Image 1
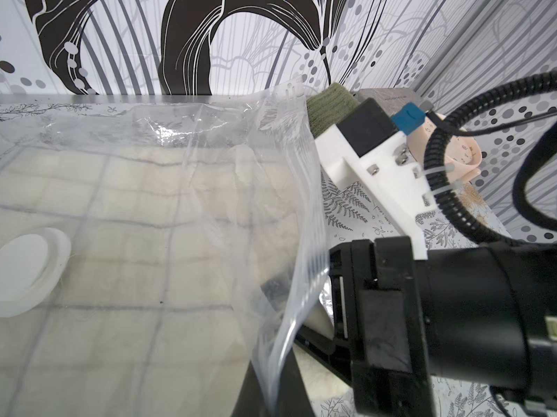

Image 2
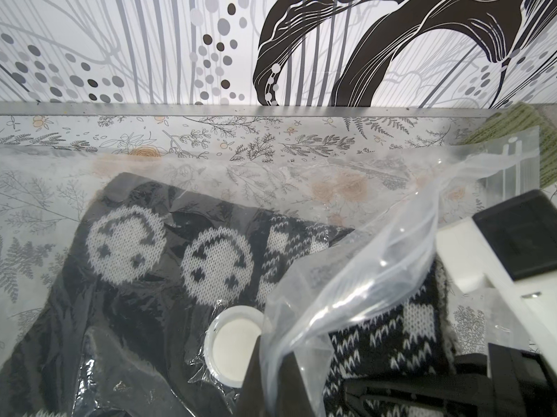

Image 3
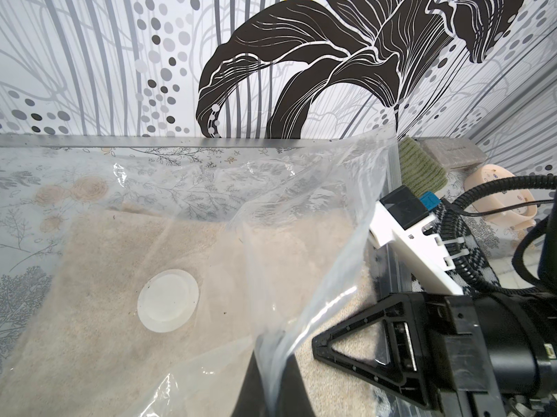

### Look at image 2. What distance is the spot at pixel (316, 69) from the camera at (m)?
I'd say 0.335 meters.

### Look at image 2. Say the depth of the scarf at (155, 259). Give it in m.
Estimated at 0.215 meters.

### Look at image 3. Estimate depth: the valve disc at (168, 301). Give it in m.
Its depth is about 0.253 meters.

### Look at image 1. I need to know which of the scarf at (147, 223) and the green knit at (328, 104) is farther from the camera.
The green knit lies farther out.

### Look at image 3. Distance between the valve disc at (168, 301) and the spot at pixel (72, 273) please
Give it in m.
That's roughly 0.105 meters.

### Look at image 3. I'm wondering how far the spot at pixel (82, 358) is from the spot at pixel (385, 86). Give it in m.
About 0.554 meters, straight-line.

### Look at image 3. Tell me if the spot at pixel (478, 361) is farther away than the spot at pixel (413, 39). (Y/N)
N

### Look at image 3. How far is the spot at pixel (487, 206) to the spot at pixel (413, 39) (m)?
Somewhere around 0.327 meters.

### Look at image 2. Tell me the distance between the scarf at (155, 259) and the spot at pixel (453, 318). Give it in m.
roughly 0.316 meters

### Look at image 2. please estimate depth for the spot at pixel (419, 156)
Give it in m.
I'd say 0.351 meters.

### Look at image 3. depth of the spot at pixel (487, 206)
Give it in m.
Depth: 0.474 meters.

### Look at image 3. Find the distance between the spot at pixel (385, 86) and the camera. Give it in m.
It's about 0.434 meters away.

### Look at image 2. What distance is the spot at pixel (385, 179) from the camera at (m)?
It's roughly 0.323 meters from the lens.

